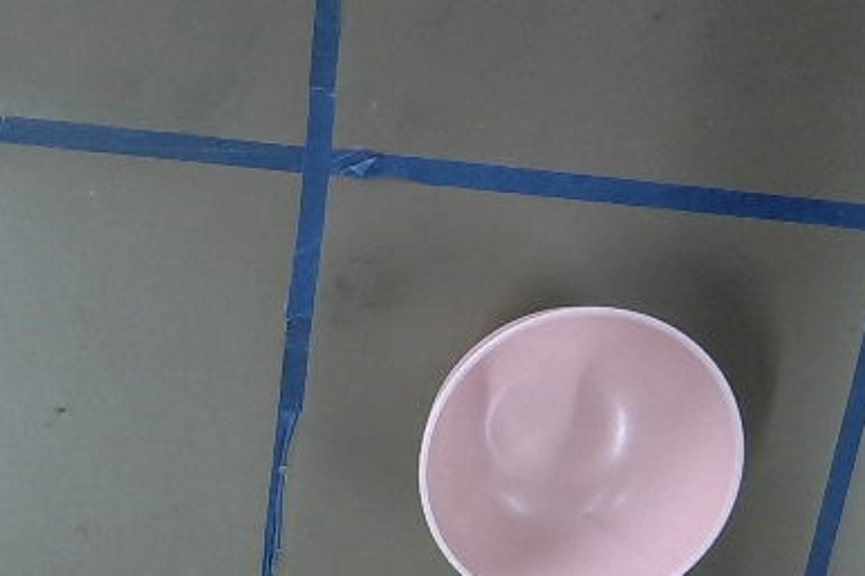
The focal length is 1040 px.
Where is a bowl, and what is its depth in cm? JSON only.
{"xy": [581, 447], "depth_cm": 43.1}
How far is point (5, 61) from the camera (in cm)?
38.2
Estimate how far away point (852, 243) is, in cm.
41.6
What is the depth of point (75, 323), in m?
0.410
